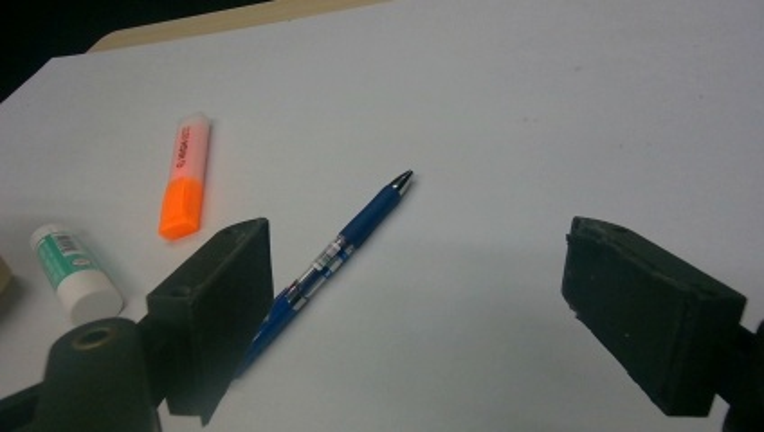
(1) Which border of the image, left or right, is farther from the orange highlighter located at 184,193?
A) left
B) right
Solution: B
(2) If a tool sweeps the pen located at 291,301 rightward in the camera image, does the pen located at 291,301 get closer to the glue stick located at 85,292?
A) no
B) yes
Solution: A
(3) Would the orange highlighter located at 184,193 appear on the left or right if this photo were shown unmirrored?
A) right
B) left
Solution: B
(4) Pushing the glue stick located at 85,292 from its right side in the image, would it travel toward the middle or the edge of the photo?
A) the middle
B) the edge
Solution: B
